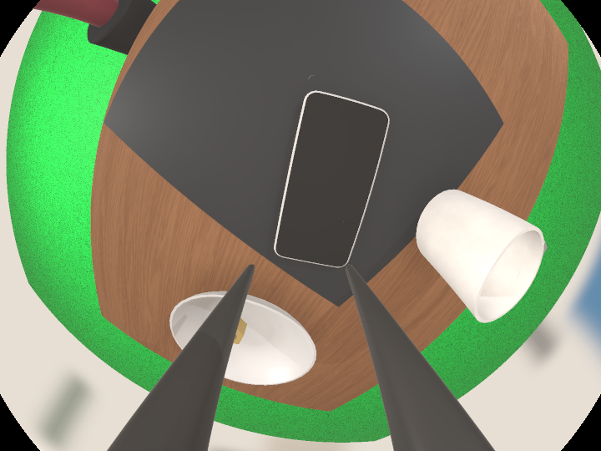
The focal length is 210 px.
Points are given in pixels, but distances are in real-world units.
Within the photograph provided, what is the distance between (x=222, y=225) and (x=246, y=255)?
4.0 centimetres

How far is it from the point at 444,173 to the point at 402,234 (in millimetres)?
78

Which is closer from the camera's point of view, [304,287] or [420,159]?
[420,159]

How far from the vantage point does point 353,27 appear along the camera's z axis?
131mm

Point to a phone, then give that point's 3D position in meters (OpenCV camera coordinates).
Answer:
[330, 179], at (0.025, -0.039, 0.178)

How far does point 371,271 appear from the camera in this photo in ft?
0.72

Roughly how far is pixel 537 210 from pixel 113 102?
2.36m

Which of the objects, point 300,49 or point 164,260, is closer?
point 300,49

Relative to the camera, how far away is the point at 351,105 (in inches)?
6.08

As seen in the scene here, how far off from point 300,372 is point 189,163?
0.922 feet

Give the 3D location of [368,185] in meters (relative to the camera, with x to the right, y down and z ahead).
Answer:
(0.060, -0.035, 0.179)

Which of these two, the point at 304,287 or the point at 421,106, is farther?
the point at 304,287

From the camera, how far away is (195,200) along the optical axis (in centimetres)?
19.6

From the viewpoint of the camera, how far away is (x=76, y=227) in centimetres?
114.7

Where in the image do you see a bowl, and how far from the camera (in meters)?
(261, 343), 0.266 meters

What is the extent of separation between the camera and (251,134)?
173mm

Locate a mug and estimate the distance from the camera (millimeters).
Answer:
(475,249), 115 millimeters

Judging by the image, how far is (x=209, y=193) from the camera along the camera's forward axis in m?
0.19

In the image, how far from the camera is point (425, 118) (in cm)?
16.1

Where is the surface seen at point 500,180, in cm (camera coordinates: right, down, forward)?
(24.4, -5.4, 17.7)
